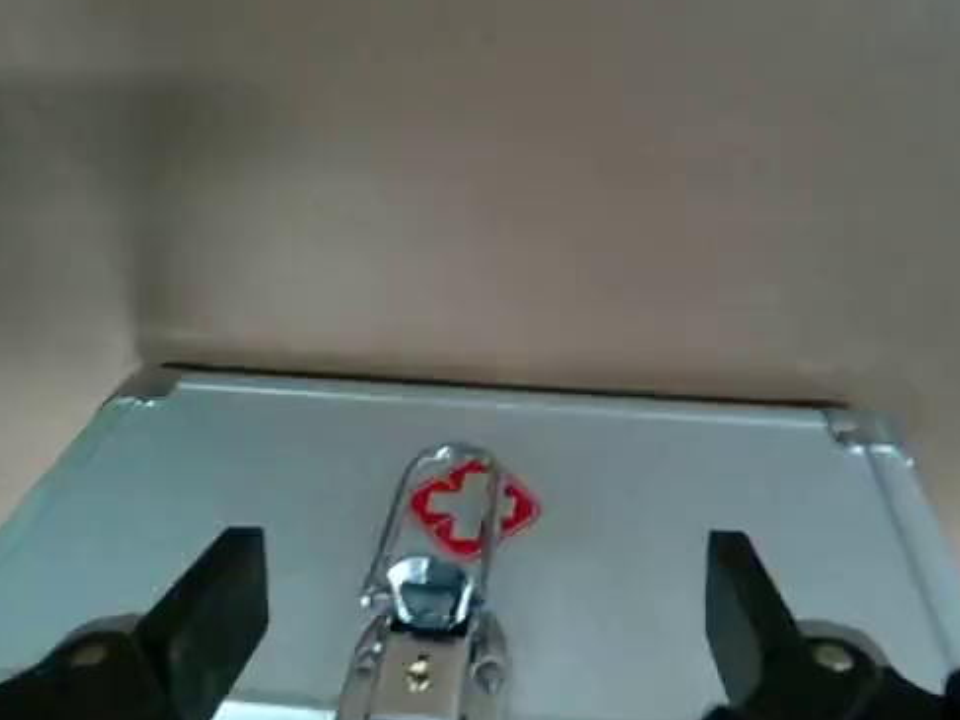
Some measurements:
Input: gap between jaw tips and the chrome latch, in mm? No need to be exact.
Output: 30
